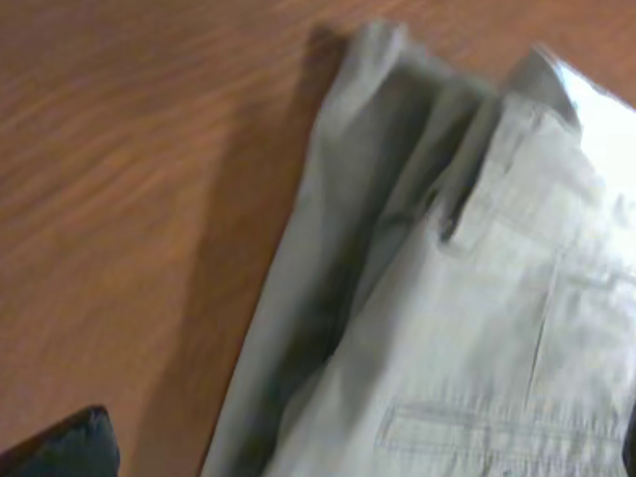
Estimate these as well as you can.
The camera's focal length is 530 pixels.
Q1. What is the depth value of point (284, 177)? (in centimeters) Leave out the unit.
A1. 21.7

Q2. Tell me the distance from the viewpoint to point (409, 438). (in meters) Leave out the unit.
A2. 0.194

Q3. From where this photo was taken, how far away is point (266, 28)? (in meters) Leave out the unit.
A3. 0.223

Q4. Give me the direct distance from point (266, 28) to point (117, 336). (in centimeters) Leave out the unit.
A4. 13.5

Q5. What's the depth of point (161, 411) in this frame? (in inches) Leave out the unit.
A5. 7.7

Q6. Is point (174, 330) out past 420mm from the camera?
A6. no

